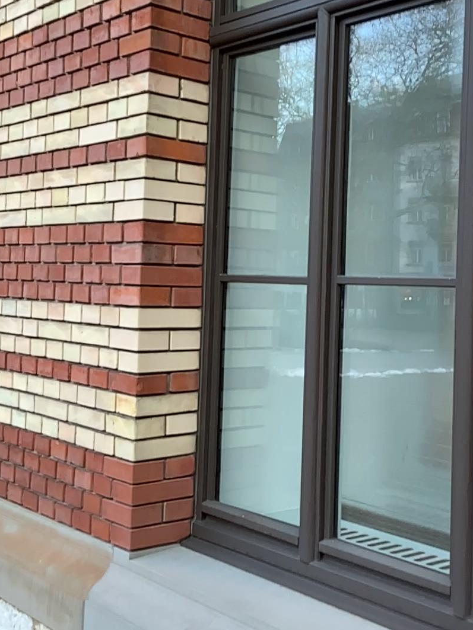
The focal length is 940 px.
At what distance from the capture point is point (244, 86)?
134 inches

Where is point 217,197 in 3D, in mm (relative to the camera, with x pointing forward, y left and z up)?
(3225, 64, 404)

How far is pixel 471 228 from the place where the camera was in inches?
90.4

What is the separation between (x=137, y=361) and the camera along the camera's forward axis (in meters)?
3.13

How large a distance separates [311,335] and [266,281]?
2.35 ft

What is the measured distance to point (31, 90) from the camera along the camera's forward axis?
12.3 ft

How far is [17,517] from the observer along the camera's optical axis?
145 inches

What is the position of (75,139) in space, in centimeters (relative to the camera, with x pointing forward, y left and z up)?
(346, 59, 64)

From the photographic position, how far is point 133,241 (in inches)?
124

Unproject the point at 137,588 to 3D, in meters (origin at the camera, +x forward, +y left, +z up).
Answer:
(2.94, 0.30, -0.83)

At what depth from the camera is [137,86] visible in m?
3.16

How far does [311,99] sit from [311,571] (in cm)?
137

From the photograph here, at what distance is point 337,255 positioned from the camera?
9.05 feet

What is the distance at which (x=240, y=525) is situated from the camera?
3.13 m
